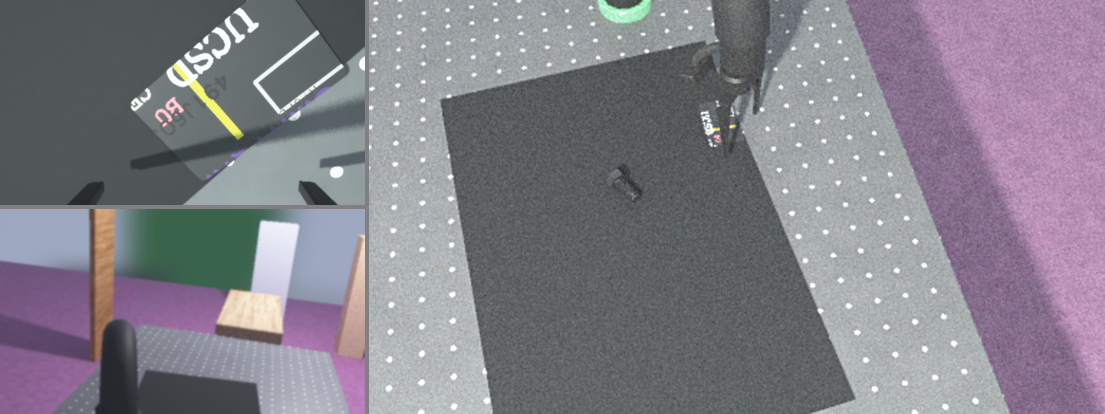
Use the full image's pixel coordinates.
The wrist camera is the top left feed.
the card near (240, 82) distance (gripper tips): 2.0 inches
